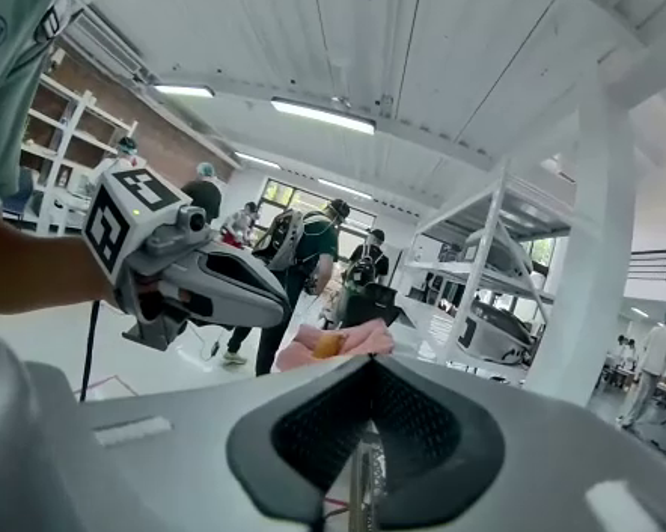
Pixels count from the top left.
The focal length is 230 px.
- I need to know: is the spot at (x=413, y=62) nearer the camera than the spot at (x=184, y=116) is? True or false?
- True
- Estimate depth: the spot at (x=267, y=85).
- 2.43 m
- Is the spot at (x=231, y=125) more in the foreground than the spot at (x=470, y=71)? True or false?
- False
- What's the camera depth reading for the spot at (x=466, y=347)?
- 1.01 m
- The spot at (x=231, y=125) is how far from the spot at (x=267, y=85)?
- 2.15 m
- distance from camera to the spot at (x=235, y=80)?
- 2.51 m
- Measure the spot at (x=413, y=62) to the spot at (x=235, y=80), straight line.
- 2.46 m
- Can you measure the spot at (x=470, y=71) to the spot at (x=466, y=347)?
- 1.93 m
